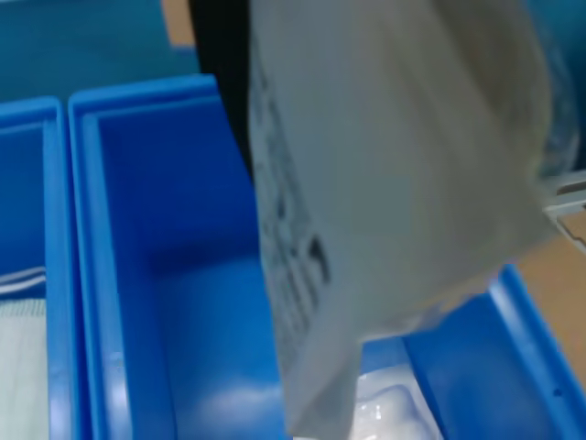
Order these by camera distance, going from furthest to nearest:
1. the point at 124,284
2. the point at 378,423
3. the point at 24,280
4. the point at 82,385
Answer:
the point at 24,280
the point at 378,423
the point at 124,284
the point at 82,385

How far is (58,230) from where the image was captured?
0.701 ft

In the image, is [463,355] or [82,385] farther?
[463,355]

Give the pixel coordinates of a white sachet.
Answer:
(385, 203)

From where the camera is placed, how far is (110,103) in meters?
0.24

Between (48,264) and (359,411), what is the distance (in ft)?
0.49

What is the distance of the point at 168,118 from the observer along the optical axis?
9.93 inches

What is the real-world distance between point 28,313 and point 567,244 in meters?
0.35

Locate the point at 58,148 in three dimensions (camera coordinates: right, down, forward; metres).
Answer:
(-0.098, -0.029, 0.235)

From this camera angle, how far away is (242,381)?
0.983 feet

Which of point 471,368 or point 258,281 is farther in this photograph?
point 258,281

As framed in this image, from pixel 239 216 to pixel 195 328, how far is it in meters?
0.07

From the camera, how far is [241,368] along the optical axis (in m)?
0.30

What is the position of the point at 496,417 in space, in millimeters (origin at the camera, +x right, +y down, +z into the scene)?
(79, 78, 224)

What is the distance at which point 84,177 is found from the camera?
0.755ft

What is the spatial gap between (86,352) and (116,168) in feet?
0.34

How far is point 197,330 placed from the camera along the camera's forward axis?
1.034 ft

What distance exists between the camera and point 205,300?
1.067ft
